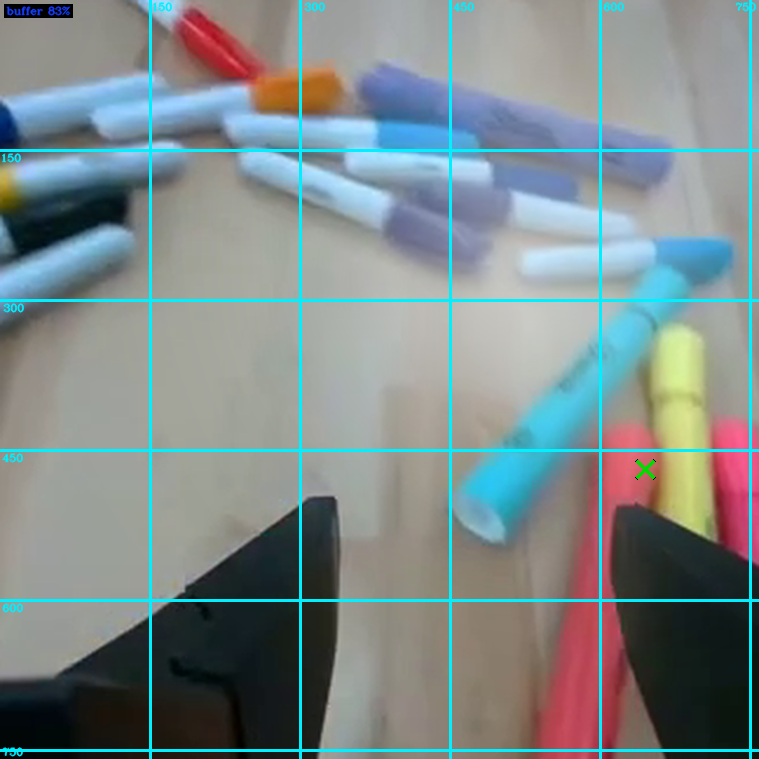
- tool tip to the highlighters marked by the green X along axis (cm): 9
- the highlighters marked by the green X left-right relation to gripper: right
